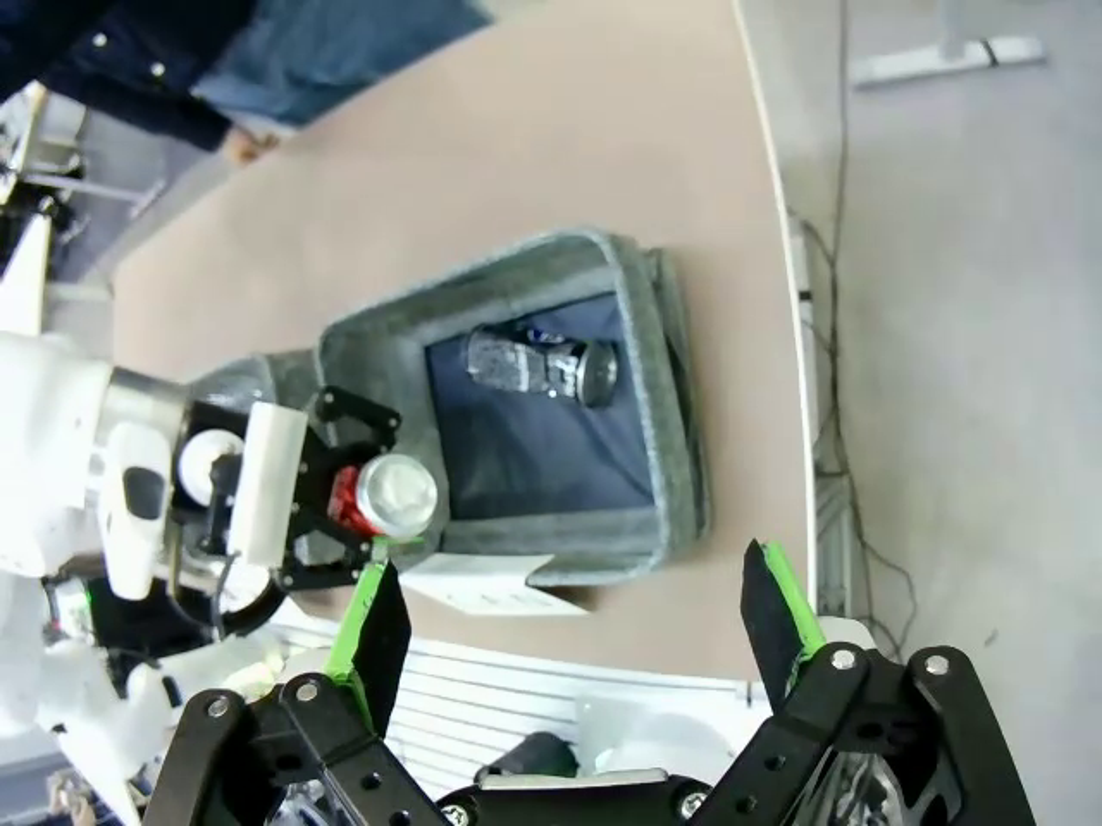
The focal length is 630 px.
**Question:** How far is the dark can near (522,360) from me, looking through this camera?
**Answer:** The z-distance from the camera to the dark can near (522,360) is 464 millimetres.

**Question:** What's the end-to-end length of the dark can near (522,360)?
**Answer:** End to end, the dark can near (522,360) spans about 118 millimetres.

